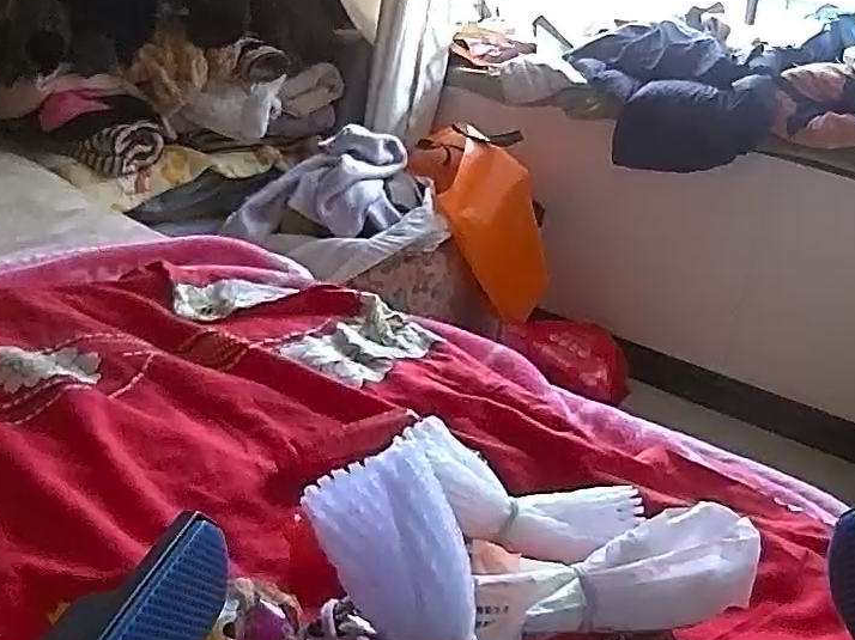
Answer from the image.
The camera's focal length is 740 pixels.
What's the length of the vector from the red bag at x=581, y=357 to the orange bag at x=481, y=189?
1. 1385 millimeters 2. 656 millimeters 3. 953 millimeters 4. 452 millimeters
4. 452 millimeters

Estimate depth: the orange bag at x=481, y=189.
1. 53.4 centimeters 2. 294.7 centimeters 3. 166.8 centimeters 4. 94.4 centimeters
3. 166.8 centimeters

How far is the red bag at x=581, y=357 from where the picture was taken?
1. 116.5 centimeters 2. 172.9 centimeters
2. 172.9 centimeters

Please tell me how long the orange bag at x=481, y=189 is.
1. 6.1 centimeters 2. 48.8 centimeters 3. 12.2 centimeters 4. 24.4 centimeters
2. 48.8 centimeters

